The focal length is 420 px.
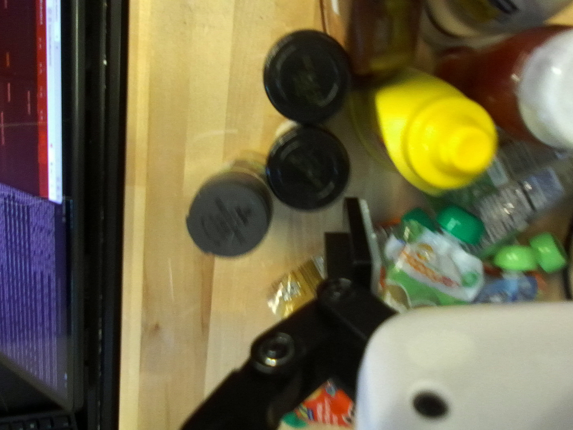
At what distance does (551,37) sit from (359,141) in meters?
0.152

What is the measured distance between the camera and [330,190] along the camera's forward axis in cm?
21.9

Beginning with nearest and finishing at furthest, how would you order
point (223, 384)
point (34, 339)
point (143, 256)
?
point (223, 384), point (143, 256), point (34, 339)

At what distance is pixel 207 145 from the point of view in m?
0.320

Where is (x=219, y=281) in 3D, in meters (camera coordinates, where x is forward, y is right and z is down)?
(0.350, -0.055, 0.055)

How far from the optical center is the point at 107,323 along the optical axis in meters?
0.361

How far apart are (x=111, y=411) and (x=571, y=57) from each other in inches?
16.63

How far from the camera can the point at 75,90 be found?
0.956 ft

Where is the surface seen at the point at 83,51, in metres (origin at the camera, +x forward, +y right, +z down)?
(0.289, -0.136, -0.111)

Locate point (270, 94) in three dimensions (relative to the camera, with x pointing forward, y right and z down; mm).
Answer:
(208, -8, -60)

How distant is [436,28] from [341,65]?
10.9cm

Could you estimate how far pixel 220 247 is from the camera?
22.3 cm

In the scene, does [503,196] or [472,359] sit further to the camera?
[503,196]

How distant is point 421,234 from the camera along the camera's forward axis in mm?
292

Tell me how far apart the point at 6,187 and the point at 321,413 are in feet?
1.034

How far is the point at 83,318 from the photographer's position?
0.348 meters

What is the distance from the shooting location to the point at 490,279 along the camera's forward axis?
0.988ft

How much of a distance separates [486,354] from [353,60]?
158 millimetres

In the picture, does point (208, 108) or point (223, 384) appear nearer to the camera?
point (223, 384)

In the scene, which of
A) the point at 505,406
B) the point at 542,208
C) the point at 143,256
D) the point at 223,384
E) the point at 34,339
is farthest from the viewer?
the point at 34,339

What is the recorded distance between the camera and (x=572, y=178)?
0.288m

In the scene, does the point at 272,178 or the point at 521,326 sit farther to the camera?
the point at 272,178

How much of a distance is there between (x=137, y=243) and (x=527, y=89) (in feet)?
0.947
